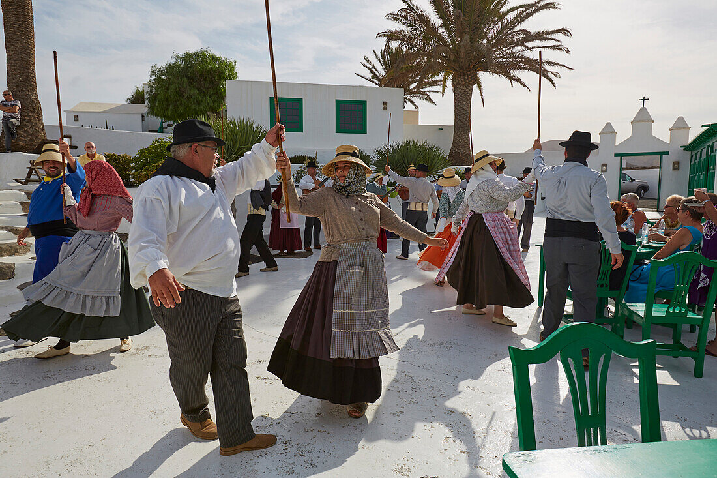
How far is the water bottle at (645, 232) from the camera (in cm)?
531.6
